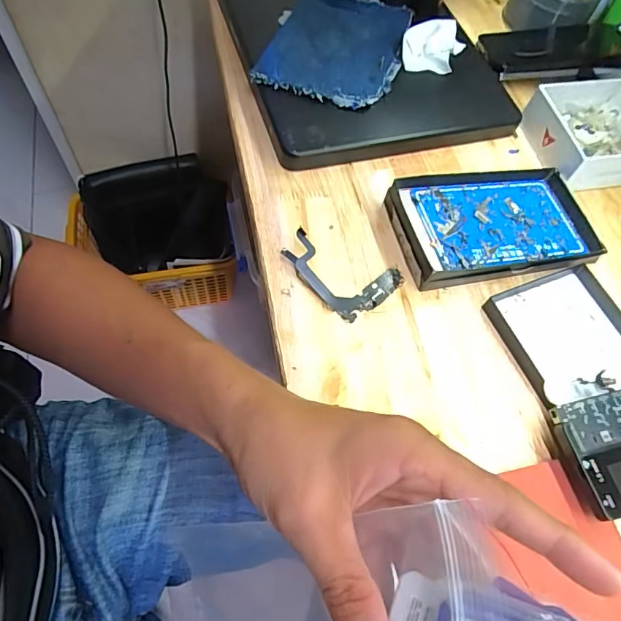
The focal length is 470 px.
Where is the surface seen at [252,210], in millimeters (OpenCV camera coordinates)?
(-51, -88, 412)

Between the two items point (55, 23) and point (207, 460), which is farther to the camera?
point (55, 23)

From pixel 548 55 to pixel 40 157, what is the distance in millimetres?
1086

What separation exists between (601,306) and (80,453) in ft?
1.53

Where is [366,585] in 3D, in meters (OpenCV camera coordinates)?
(0.021, 0.104, 0.177)

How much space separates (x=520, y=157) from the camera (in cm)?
49.8

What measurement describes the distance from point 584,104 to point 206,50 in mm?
616

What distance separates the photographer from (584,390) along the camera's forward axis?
352 millimetres

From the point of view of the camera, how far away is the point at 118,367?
0.907ft

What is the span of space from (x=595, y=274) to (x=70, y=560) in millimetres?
507

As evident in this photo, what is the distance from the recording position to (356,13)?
19.22 inches

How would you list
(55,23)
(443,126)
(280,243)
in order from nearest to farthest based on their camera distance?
(280,243) < (443,126) < (55,23)

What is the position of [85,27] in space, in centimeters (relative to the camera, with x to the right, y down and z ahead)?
(-34.2, -43.0, 71.0)

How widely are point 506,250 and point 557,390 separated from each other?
0.397ft

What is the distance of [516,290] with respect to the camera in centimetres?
38.8

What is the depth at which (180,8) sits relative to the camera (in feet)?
2.46

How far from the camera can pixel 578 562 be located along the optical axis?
6.68 inches

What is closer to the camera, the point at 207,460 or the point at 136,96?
the point at 207,460

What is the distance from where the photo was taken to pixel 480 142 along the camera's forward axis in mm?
477

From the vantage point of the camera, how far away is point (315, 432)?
200 millimetres

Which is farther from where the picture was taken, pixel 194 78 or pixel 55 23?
pixel 194 78

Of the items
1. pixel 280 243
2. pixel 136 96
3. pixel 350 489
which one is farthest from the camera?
pixel 136 96

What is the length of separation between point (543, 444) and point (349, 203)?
0.25 meters
